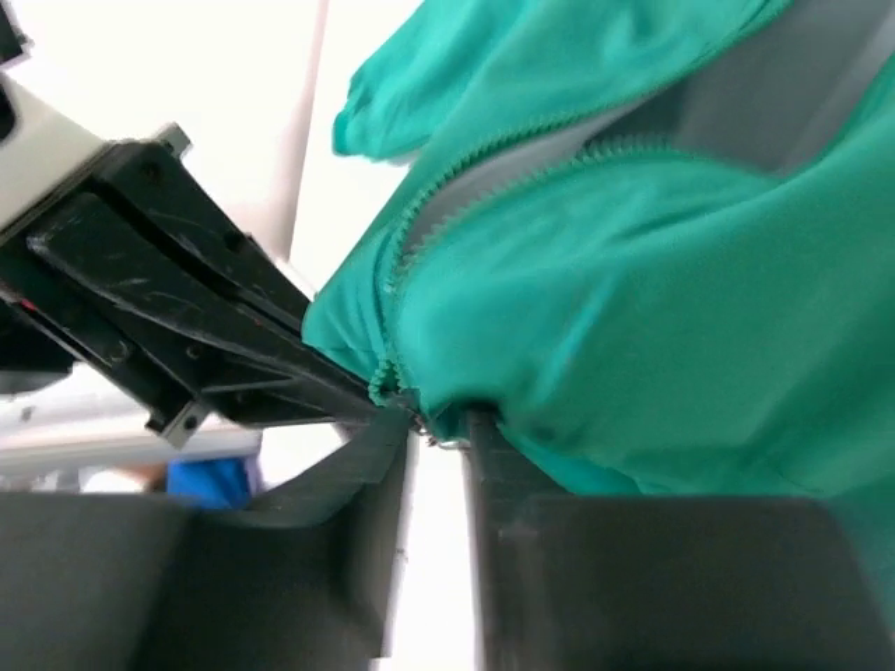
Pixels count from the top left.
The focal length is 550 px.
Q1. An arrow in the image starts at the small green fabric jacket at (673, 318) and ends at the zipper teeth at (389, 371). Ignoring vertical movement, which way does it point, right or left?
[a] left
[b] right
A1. [a] left

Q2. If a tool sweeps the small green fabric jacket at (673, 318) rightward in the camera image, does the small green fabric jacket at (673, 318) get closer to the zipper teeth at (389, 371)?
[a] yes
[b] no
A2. [b] no

